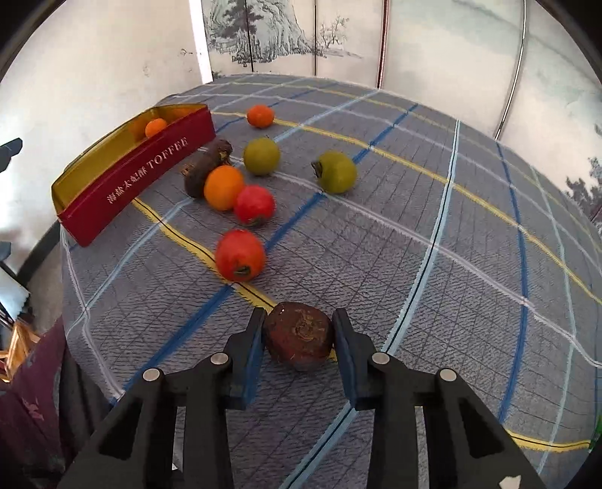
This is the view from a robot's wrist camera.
* **the dark brown fruit width estimate:** 0.034 m
* **farther of the dark brown fruit and the tin:** the tin
* **the tin at (124,165) / the dark brown fruit at (297,334) distance:** 0.239 m
